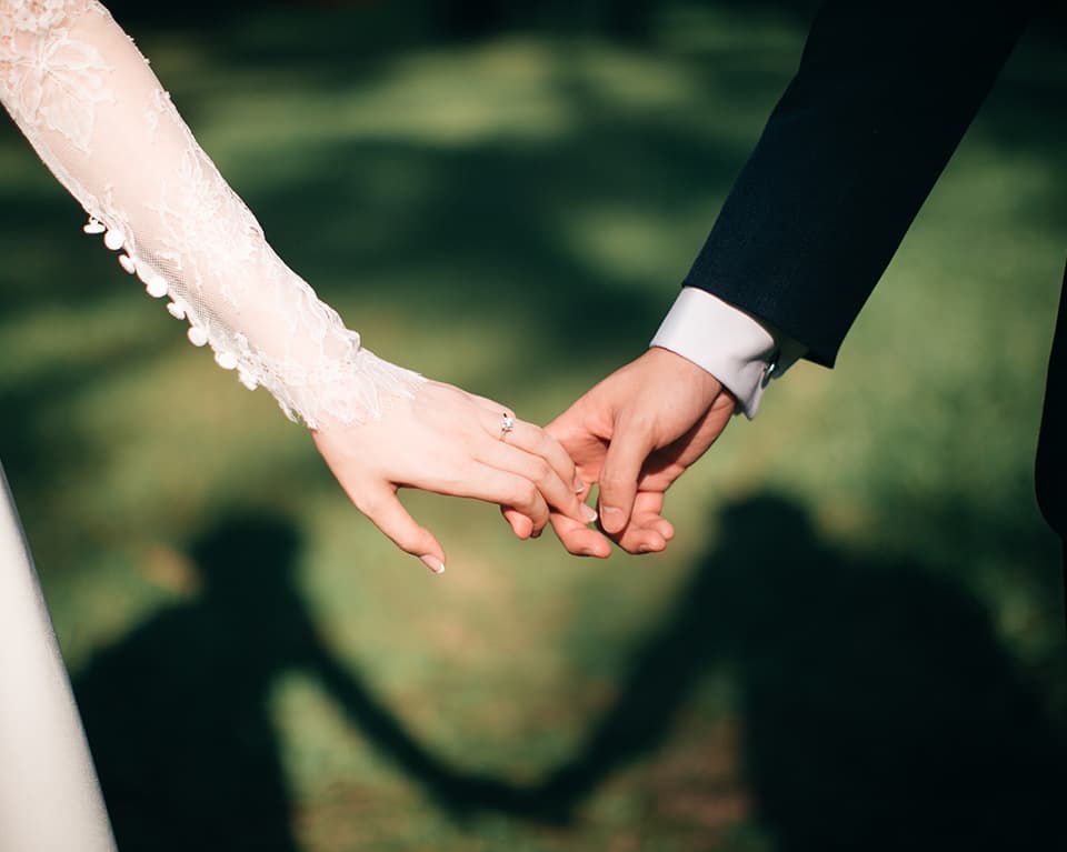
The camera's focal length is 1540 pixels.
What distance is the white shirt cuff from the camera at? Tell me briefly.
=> The white shirt cuff sits about 93.3 centimetres away.
